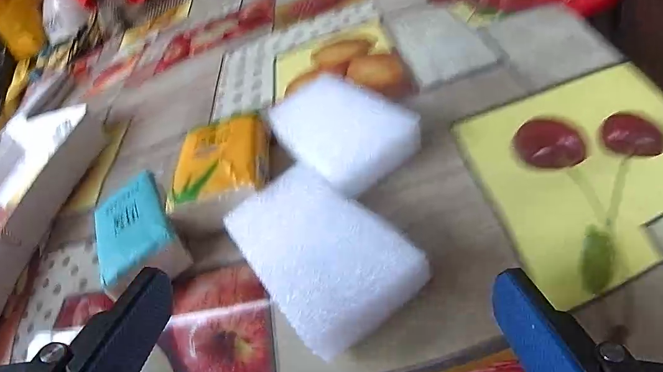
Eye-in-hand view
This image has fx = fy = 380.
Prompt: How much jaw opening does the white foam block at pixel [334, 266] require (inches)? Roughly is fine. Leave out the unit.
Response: 2

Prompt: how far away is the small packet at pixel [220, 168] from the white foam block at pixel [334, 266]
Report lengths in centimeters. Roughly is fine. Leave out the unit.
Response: 9

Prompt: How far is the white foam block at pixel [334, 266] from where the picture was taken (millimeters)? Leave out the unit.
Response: 139

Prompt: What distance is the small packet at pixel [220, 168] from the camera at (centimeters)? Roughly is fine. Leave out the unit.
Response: 20

